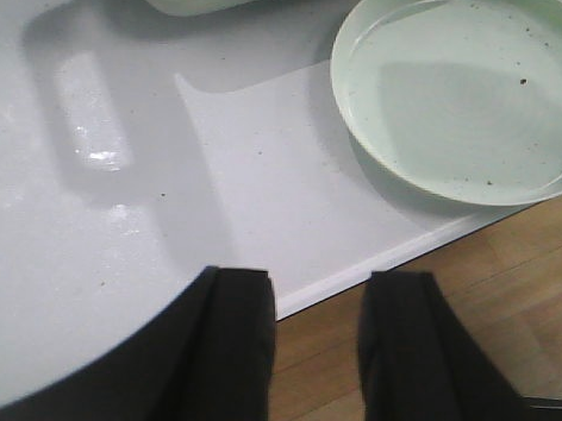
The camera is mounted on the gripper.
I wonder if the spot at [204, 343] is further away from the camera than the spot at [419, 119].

No.

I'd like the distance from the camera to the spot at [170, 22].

40 cm.

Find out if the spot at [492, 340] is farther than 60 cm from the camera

Yes.

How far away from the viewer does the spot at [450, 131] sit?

36 cm.

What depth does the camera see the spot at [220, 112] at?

37 cm.

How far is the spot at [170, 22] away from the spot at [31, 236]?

17 cm.

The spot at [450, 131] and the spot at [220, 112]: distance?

15 cm.

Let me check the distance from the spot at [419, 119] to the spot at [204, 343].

29 cm.

